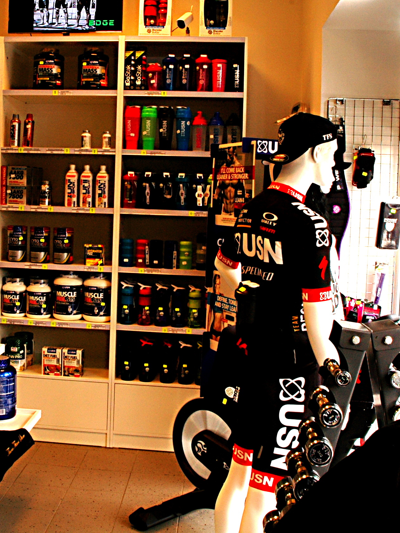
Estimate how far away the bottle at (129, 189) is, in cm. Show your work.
Endpoints: (130, 171), (130, 208)
True size ≈ 22.8 cm
Apparent size = 208 - 171 = 37 px
Focal length ≈ 710 px
Distance = focal length * true size / apparent size = 710 * 22.8 / 37 = 437.5 cm
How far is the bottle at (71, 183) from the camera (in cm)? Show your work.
Endpoints: (72, 163), (71, 207)
True size ≈ 26.9 cm
Apparent size = sqrt((72 - 71)^2 + (207 - 163)^2) = 44 px
Distance = focal length * true size / apparent size = 710 * 26.9 / 44 = 434.1 cm
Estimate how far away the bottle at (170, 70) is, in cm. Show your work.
Endpoints: (169, 53), (169, 90)
True size ≈ 23.0 cm
Apparent size = 90 - 53 = 37 px
Distance = focal length * true size / apparent size = 710 * 23.0 / 37 = 441.4 cm
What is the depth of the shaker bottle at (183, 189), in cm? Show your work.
Endpoints: (182, 172), (181, 210)
True size ≈ 23.1 cm
Apparent size = sqrt((182 - 181)^2 + (210 - 172)^2) = 38 px
Distance = focal length * true size / apparent size = 710 * 23.1 / 38 = 431.6 cm
